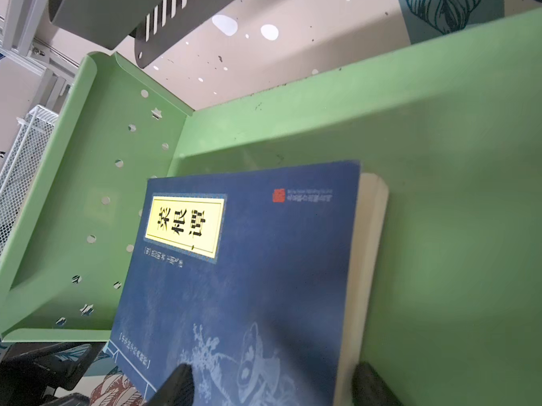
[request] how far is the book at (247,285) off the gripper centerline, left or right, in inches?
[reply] Left: 0.4 in
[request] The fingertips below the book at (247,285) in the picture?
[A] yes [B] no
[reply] [A] yes
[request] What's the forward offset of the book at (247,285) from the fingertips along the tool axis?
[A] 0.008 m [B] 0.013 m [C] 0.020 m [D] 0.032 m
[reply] [D] 0.032 m
